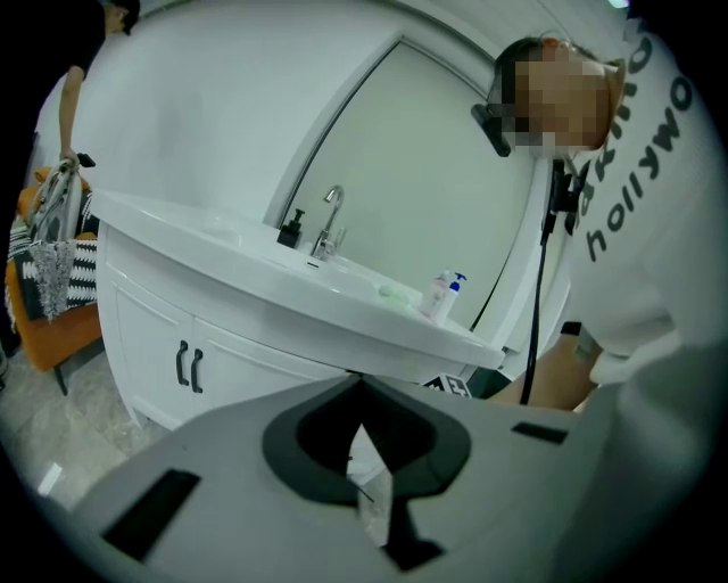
From the lens, the sink counter near 284,285 is about 204 millimeters away.
The camera is separated from the faucet near 331,222 by 601 millimeters.
The camera sees the surface at 466,312 at a depth of 1207 millimeters.
